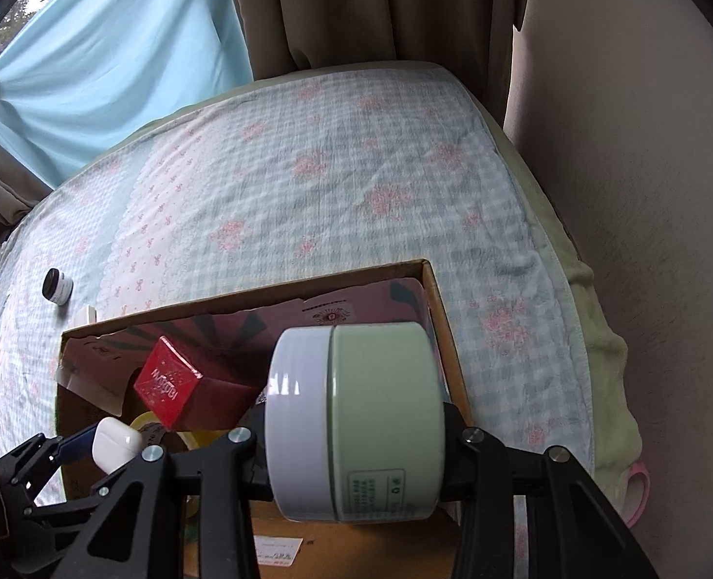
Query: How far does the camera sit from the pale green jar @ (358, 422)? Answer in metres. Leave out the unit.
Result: 0.07
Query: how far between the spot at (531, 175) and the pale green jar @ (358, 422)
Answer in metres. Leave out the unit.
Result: 0.39
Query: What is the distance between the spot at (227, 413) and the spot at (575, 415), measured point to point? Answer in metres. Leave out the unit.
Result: 0.28
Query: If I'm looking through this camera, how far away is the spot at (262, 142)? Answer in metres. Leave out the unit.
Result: 0.38
